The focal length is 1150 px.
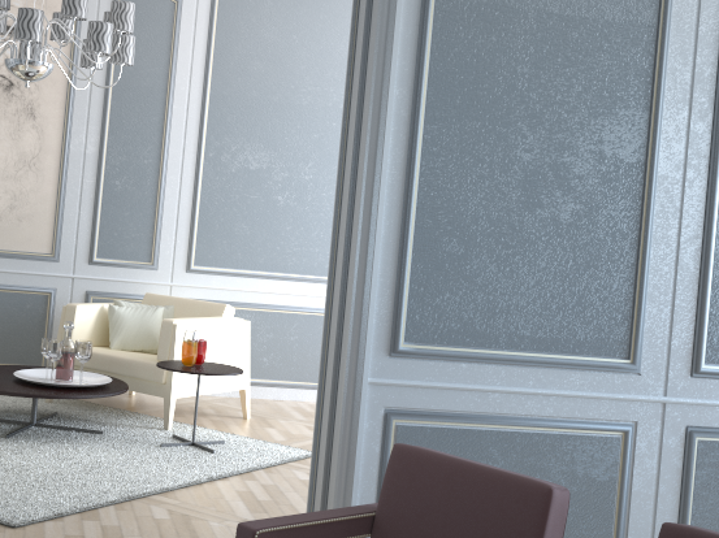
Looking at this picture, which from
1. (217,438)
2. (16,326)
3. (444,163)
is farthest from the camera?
(16,326)

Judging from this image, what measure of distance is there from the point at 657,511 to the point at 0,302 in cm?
423

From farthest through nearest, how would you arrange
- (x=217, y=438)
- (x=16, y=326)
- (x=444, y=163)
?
1. (x=16, y=326)
2. (x=217, y=438)
3. (x=444, y=163)

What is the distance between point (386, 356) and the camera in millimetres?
3491

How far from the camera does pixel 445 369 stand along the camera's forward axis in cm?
355

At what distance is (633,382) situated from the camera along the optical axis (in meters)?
3.72

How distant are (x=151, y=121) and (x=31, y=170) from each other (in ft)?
2.52

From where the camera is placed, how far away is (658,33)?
367 centimetres

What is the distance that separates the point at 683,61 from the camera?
3.70 m

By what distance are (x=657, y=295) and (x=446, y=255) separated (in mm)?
712

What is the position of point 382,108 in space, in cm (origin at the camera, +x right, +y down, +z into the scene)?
(7, -48, 345)

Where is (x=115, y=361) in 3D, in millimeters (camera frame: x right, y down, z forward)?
(-1268, 482, 5937)

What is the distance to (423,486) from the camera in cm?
263

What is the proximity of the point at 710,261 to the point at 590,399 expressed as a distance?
1.92 feet

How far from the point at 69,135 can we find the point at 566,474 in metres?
4.09

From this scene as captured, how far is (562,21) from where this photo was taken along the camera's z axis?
3.58 m

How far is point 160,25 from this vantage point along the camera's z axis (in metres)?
6.81

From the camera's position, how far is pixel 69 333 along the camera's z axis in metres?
5.48

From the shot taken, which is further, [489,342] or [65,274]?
[65,274]

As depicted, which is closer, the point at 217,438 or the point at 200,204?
the point at 217,438

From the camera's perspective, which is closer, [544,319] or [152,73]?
[544,319]

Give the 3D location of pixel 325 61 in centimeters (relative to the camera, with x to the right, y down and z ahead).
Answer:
(-21, -129, 710)

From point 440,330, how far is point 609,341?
558 millimetres
